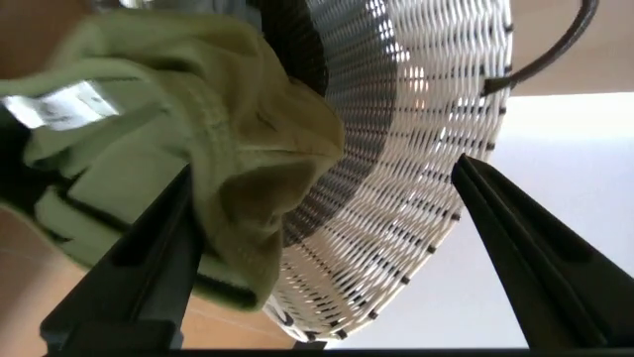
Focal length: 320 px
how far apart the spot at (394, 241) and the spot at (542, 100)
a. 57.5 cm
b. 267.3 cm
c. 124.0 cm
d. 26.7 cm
a.
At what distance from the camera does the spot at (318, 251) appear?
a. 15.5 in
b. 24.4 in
a.
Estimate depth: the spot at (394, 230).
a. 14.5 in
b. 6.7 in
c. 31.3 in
a.
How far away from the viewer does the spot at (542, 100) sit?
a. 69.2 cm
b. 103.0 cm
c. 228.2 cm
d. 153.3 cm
a.
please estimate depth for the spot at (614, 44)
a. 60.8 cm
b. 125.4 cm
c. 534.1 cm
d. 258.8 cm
a.
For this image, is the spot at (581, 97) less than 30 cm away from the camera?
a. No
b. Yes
a.
